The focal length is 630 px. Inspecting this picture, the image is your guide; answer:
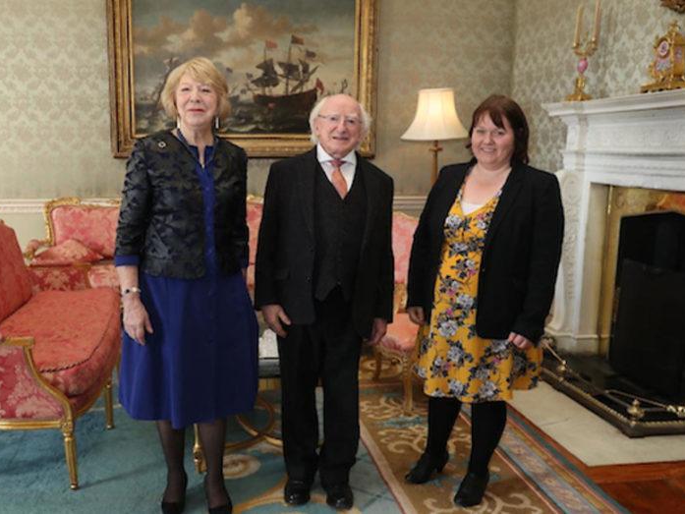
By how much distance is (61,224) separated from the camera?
4.33 m

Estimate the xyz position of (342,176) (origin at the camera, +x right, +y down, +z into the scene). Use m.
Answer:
(0.00, -0.26, 2.03)

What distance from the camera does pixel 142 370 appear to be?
6.28 ft

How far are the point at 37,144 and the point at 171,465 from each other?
322cm

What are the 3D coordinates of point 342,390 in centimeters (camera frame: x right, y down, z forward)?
(0, 46, 215)

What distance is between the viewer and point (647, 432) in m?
2.90

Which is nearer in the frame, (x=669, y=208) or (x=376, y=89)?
(x=669, y=208)

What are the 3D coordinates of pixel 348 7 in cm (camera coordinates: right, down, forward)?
(4, -185, 463)

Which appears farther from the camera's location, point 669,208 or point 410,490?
point 669,208

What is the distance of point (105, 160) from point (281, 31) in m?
1.59

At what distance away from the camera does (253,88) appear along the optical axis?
4.61 meters

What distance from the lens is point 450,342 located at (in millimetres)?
2092

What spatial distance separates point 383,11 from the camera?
4730mm

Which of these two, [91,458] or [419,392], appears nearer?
[91,458]

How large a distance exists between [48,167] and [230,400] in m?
3.21

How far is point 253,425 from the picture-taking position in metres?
2.89

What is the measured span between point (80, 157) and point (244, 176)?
118 inches

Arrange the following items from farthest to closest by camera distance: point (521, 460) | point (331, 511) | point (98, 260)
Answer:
point (98, 260), point (521, 460), point (331, 511)

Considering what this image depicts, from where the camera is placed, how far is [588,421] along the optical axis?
3.07 m

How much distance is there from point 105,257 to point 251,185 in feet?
3.86

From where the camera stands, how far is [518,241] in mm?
1966

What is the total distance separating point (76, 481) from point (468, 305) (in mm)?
1572

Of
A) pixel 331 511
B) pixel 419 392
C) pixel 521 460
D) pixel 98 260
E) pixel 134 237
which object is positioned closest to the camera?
pixel 134 237
